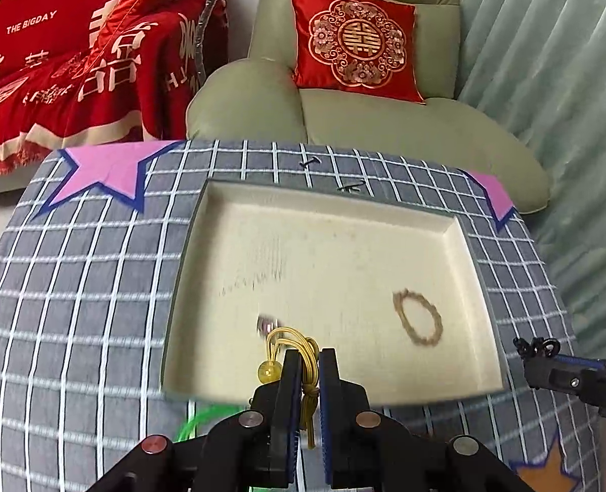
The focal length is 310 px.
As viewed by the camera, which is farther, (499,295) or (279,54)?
(279,54)

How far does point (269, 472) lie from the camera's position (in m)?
0.060

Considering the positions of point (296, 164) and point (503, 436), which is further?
point (296, 164)

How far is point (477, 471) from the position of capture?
4.8 cm

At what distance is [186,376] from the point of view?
212mm

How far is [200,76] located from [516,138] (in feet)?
3.111

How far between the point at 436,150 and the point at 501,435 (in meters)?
0.652

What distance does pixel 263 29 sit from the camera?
0.854 m

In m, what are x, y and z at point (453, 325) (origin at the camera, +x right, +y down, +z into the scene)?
(0.154, 0.079, 0.285)

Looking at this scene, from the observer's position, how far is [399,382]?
23.9 cm

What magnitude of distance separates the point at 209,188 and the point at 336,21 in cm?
76.8

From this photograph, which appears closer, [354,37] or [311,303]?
[311,303]

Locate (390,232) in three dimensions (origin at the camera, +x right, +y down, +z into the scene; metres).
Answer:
(0.099, -0.016, 0.345)

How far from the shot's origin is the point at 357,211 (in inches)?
13.32

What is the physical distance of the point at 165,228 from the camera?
0.973 feet

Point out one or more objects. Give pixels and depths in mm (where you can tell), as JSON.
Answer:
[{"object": "grey checked cloth", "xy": [70, 286], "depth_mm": 237}, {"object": "red blanket", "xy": [44, 64]}, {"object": "pale green armchair", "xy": [358, 124], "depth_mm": 705}, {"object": "red embroidered cushion", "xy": [355, 43], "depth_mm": 764}, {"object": "yellow cord bracelet", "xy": [289, 342]}]

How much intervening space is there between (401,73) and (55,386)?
1.040 metres

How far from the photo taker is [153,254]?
0.906 feet
